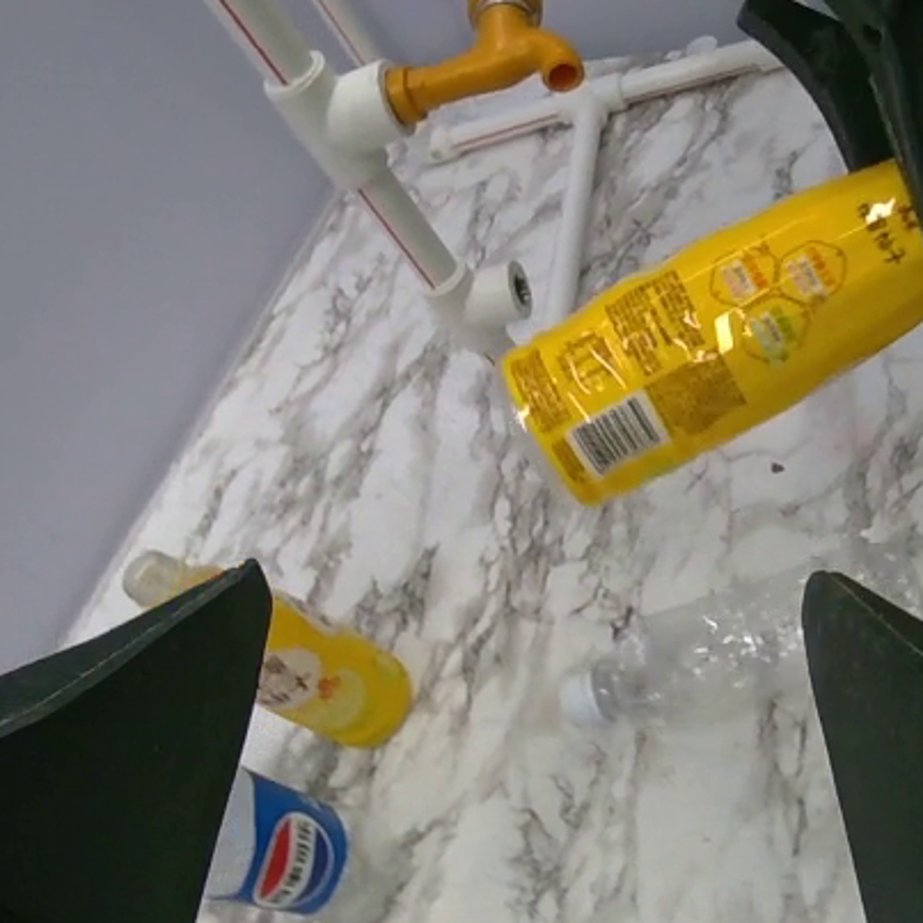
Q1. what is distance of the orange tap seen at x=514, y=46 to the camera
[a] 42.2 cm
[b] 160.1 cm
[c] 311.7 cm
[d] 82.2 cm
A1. [a]

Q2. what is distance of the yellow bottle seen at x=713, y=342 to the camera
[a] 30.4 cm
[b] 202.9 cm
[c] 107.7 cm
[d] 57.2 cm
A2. [a]

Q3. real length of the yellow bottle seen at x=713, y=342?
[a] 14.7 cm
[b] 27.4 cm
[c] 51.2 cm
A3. [a]

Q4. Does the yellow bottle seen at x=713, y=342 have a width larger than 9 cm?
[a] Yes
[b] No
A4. [b]

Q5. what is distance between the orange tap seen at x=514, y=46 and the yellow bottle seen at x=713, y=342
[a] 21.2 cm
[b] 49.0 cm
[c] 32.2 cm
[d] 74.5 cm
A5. [a]

